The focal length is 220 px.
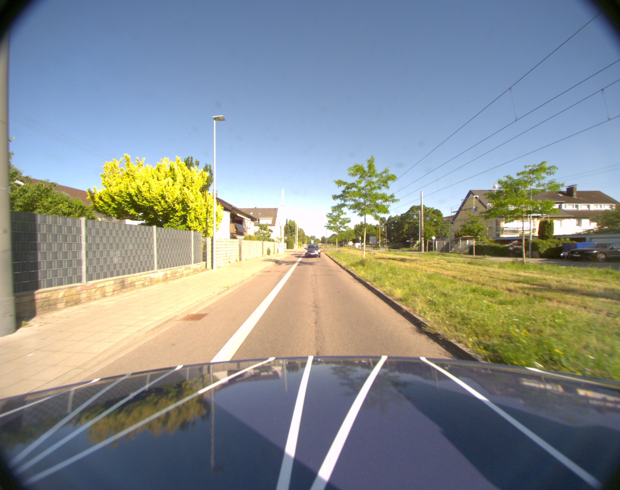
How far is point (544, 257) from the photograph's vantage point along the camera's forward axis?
22435mm

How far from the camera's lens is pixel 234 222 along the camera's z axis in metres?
34.0

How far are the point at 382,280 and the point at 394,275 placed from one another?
2362 millimetres

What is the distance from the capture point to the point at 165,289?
25.1ft

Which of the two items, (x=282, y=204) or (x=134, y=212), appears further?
(x=282, y=204)

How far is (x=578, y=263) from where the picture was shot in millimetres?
18807

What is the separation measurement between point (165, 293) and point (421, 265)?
15.0 metres

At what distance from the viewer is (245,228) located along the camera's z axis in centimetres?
3297

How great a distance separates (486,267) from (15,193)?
24.3 m

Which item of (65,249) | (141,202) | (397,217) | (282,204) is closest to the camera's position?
(65,249)

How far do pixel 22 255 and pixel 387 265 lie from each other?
1522cm

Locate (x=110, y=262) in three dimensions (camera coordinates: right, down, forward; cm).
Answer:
(-579, 43, 627)

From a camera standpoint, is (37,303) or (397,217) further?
(397,217)

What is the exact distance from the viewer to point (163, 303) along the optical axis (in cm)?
606

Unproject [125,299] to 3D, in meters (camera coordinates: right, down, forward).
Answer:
(-5.40, 1.52, 6.33)

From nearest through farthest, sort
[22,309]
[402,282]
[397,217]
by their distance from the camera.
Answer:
1. [22,309]
2. [402,282]
3. [397,217]

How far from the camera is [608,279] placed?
28.7 feet

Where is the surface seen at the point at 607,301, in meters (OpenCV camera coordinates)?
(7.81, 1.42, 5.75)

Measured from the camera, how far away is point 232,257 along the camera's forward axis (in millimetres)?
15996

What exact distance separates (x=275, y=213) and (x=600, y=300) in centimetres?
6631

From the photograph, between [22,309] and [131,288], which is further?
[131,288]

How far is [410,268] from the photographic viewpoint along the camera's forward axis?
44.8 ft

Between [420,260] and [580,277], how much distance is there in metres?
10.5
